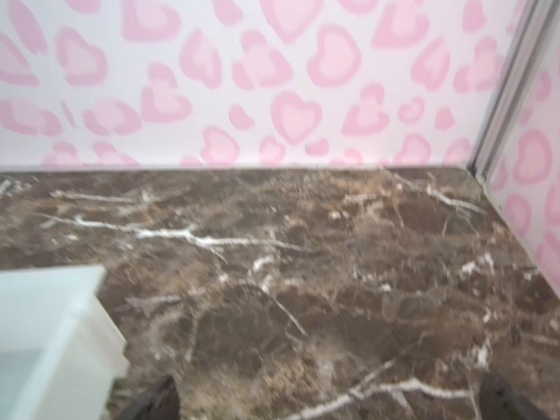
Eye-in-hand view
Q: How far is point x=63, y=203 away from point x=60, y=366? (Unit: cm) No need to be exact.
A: My estimate is 29 centimeters.
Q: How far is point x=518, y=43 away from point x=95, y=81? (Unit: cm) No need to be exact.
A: My estimate is 54 centimeters.
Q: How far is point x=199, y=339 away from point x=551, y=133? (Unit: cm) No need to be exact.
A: My estimate is 45 centimeters.
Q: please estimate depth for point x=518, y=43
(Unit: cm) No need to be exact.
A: Depth: 35 centimeters.
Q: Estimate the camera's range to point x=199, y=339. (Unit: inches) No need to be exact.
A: Roughly 11 inches from the viewpoint.
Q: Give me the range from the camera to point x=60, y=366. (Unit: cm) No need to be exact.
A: 18 centimeters, roughly.
